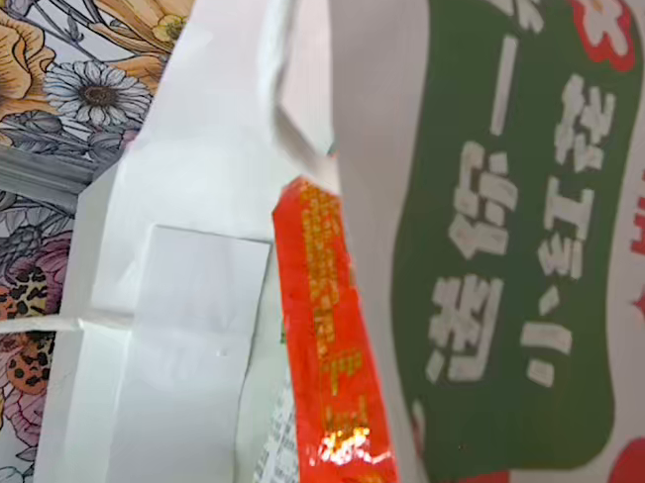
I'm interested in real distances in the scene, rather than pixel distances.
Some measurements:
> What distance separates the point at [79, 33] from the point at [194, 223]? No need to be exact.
0.62 meters
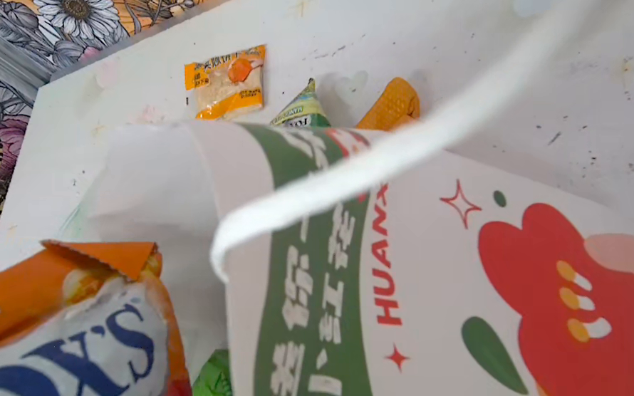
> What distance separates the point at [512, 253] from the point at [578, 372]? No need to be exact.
0.04 meters
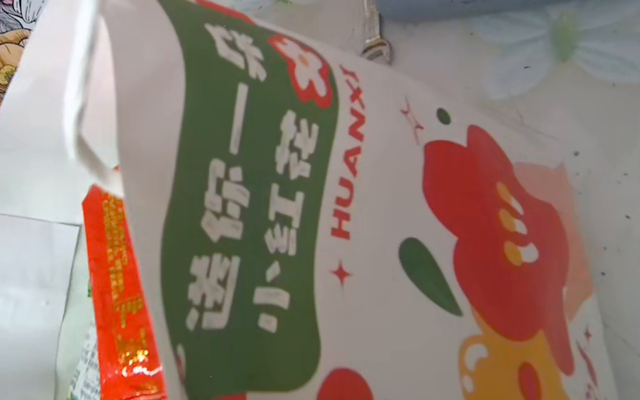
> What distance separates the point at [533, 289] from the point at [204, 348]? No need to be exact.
0.13 meters
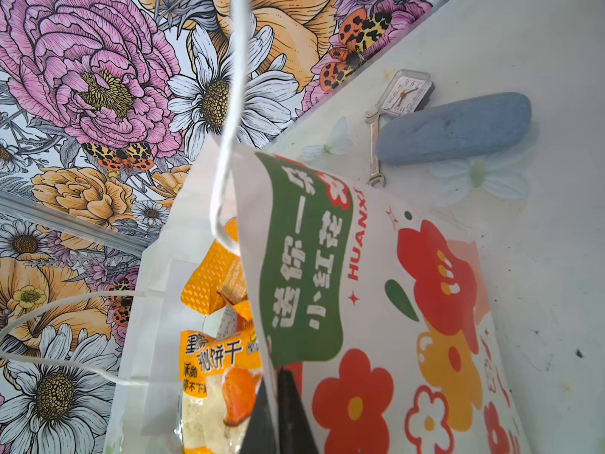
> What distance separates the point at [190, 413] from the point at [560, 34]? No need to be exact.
0.50 meters
